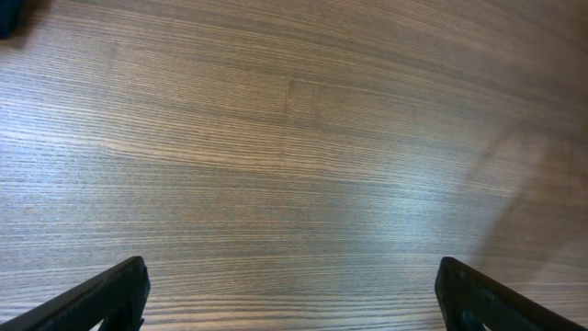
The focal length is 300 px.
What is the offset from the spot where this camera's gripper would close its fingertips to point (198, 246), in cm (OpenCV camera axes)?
(-8.8, 4.1, 17.9)

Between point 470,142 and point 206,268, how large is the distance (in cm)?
36.8

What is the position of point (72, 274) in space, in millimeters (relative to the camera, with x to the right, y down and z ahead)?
(-181, 88, 240)

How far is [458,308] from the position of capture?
0.272 ft

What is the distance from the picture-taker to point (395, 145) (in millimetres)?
359

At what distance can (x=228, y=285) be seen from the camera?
0.281 meters

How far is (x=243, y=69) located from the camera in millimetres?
305

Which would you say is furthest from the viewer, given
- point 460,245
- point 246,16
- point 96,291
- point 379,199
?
point 460,245

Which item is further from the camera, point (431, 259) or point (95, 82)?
point (431, 259)

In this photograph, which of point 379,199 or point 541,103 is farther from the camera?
point 541,103

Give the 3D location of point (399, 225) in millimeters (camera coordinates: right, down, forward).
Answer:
(123, 71, 351)

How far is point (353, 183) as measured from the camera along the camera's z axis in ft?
1.099

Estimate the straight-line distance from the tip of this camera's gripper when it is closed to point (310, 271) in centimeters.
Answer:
22.7

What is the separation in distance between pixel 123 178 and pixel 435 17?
1.395 ft

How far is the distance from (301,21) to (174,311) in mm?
320

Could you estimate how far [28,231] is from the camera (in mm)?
233

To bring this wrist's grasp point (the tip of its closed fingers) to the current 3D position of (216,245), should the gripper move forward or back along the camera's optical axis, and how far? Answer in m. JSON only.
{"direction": "forward", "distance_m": 0.185}

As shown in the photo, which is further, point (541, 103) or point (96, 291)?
point (541, 103)

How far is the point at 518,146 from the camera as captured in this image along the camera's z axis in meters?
0.434

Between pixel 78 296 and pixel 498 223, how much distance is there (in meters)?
0.476

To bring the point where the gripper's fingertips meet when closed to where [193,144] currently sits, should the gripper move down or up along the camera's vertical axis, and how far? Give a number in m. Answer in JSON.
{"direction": "up", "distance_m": 0.054}

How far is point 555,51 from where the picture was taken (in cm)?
48.4

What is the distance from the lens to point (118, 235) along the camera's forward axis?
0.254m

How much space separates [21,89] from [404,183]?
0.383m

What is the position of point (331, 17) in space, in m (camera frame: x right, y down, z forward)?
(0.042, -0.173, 0.345)

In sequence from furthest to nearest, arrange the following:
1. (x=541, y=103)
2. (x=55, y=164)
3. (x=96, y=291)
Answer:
(x=541, y=103), (x=55, y=164), (x=96, y=291)

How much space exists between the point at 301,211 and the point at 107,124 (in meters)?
0.198
